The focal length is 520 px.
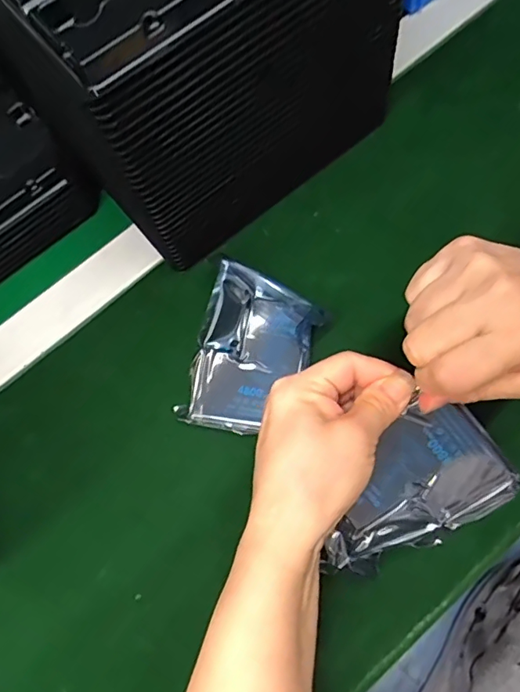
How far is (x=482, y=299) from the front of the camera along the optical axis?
0.235m

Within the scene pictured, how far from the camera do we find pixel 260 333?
358mm

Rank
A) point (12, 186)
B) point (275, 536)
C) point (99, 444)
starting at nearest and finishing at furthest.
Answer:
point (275, 536) < point (99, 444) < point (12, 186)

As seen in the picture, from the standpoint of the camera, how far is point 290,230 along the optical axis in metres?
0.391

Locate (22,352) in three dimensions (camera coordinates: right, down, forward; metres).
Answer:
(-0.174, 0.006, 0.387)

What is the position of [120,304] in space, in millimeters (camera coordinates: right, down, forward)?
(-103, -30, 389)

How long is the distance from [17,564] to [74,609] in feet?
0.160

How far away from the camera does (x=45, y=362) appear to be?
1.226 feet

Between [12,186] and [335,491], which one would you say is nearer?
[335,491]

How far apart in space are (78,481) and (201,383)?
105mm

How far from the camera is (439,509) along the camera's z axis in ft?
0.936

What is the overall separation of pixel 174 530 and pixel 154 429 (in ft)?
0.223

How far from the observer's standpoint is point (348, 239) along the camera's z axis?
0.374 metres

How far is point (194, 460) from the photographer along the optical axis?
341 millimetres

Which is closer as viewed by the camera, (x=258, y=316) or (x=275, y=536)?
(x=275, y=536)

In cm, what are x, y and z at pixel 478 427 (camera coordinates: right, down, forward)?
(11.7, 4.4, 27.0)

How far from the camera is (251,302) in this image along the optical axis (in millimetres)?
367

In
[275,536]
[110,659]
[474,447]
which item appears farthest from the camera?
[110,659]

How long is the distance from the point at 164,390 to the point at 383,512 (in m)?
0.169

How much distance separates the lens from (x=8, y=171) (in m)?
0.399

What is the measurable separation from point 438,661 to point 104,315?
1.410 feet

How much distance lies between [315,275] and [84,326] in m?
0.173
